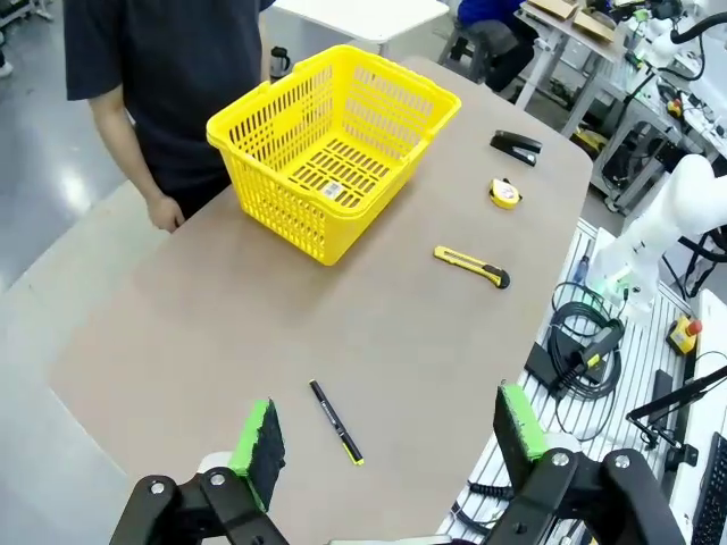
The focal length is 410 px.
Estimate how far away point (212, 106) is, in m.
0.703
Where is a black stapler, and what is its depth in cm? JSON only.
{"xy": [516, 147], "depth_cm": 88.2}
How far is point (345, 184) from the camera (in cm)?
74.5
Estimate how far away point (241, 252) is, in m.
0.643
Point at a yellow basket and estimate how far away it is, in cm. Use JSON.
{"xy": [333, 147], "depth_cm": 79.3}
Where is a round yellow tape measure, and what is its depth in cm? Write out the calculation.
Pixel: (504, 194)
Edges: (490, 185), (516, 204)
Apparent size = √((516 - 490)² + (204 - 185)²) = 32 px
Physical size ≈ 6.5 cm
Distance = focal length · physical size / apparent size = 410 · 6.5 / 32 = 83.3 cm
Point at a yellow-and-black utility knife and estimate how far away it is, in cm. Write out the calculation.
Pixel: (471, 267)
Edges: (435, 247), (509, 283)
Apparent size = √((509 - 435)² + (283 - 247)²) = 82 px
Physical size ≈ 14.5 cm
Distance = focal length · physical size / apparent size = 410 · 14.5 / 82 = 72.5 cm
